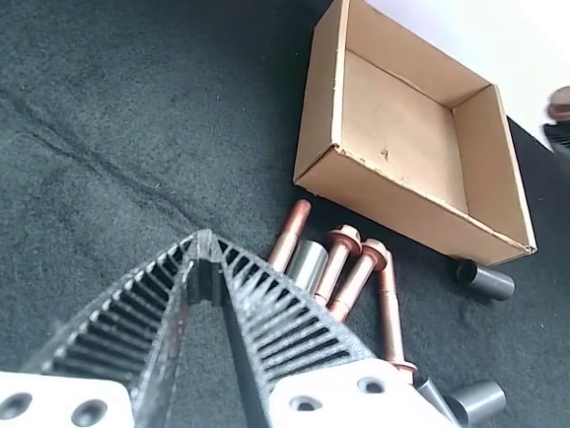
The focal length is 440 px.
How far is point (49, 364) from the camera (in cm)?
8.3
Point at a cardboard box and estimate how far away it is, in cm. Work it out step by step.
Location: (406, 144)
Edge pixels: (306, 80), (519, 179)
Span in pixels = sqrt((519 - 306)^2 + (179 - 80)^2) = 235 px
True span ≈ 21.5 cm
Depth = focal length * true span / span in pixels = 440 * 21.5 / 235 = 40.3 cm
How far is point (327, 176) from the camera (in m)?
0.324
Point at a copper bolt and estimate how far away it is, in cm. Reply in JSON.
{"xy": [374, 254], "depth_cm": 32.3}
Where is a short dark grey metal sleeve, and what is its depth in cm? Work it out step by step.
Location: (494, 284)
Edge pixels: (480, 292), (490, 269)
Span in pixels = sqrt((490 - 480)^2 + (292 - 269)^2) = 25 px
True span ≈ 2.0 cm
Depth = focal length * true span / span in pixels = 440 * 2.0 / 25 = 35.2 cm
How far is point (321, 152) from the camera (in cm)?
31.1
